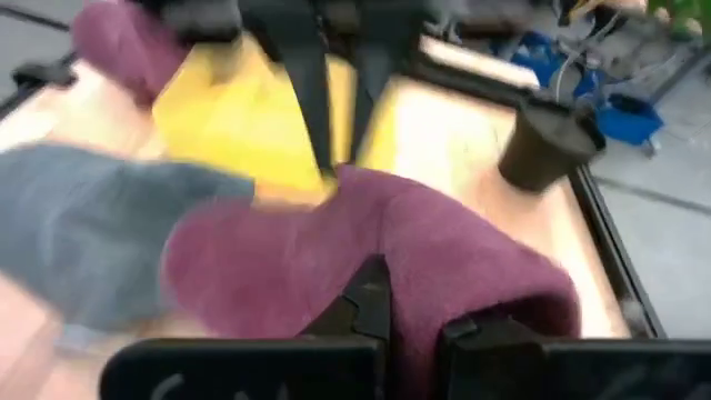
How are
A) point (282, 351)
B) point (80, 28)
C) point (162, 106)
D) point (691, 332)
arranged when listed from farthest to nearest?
point (691, 332) → point (80, 28) → point (162, 106) → point (282, 351)

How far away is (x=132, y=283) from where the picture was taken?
10.16 inches

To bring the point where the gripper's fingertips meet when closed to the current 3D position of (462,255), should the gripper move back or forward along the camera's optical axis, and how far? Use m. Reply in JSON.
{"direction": "back", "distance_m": 0.029}

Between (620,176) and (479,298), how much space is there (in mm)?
2141

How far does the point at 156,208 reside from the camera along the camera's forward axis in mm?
315

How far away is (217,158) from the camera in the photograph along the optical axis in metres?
0.375

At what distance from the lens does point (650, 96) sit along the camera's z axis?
2061 millimetres

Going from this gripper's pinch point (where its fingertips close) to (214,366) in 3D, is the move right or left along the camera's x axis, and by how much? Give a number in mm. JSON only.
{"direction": "left", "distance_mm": 24}

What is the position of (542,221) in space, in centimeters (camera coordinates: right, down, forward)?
(23.9, 2.7, 46.4)

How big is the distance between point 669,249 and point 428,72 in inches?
61.95

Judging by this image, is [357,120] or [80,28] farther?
[80,28]

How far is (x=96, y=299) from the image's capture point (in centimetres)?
24.1

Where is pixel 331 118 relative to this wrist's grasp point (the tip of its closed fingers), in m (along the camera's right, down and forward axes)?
(-0.022, -0.054, 0.045)

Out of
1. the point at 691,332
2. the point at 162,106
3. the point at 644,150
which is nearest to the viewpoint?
the point at 162,106

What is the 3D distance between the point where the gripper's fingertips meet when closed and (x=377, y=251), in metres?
0.007

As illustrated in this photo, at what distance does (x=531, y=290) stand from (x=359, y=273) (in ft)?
0.121

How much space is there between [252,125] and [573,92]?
2.289 meters

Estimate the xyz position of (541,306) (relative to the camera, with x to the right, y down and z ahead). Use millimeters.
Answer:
(40, 23, 79)

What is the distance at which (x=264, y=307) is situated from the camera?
0.139 m

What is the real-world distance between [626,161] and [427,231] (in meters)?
2.262

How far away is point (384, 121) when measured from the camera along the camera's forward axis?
44.7 centimetres

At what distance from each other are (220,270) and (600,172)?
203.0 cm

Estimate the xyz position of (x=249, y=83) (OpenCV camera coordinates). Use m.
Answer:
(-0.147, -0.159, 0.491)

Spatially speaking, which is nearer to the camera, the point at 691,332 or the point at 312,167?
the point at 312,167

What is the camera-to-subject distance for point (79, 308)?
0.855ft

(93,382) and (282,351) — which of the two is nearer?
(282,351)

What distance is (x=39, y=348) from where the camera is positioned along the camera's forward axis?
10.17 inches
